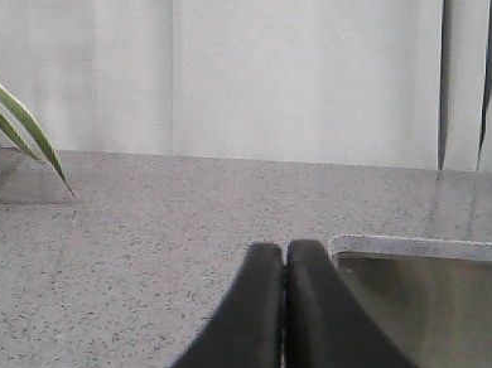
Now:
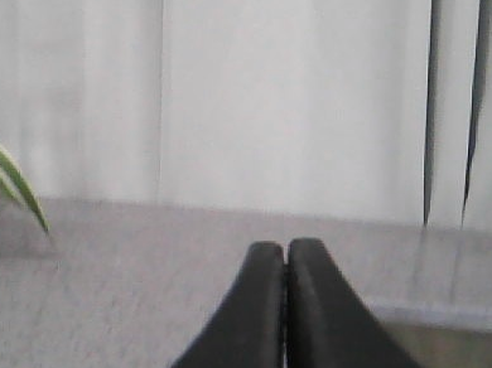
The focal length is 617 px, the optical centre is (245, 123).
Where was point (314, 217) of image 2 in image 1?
[329, 164]
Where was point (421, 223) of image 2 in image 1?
[437, 165]
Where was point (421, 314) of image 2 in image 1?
[438, 248]
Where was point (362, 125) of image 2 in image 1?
[375, 69]
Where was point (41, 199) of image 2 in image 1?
[58, 152]
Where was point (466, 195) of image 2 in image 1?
[481, 138]
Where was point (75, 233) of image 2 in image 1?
[92, 182]
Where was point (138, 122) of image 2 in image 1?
[150, 74]
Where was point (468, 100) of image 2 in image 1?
[483, 39]
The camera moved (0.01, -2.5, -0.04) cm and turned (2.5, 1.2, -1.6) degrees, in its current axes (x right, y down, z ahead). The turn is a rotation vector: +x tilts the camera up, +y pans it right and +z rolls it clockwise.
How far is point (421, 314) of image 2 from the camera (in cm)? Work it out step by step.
In image 1: (438, 248)
Lens distortion: small
Without the rotation = (438, 248) rotated by (-2.5, -1.2, 1.6) degrees = (422, 281)
Disparity in y = 281 - 314 = -33 px
Pixels from centre = 281 - 123 = 158 px
Depth = (focal length * move down - pixels from centre * move ahead) / disparity = (617 * (-2.5) - 158 * (-0.04)) / (-33) = (-1542.5 - (-6.32)) / (-33) = -1536.18 / (-33) = 46.6 cm
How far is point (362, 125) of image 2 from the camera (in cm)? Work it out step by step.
In image 1: (375, 69)
Lens distortion: small
Without the rotation = (375, 69) rotated by (-2.5, -1.2, 1.6) degrees = (362, 100)
Disparity in y = 100 - 125 = -25 px
Pixels from centre = 100 - 123 = -23 px
Depth = (focal length * move down - pixels from centre * move ahead) / disparity = (617 * (-2.5) - (-23) * (-0.04)) / (-25) = (-1542.5 - 0.92) / (-25) = -1543.42 / (-25) = 61.7 cm
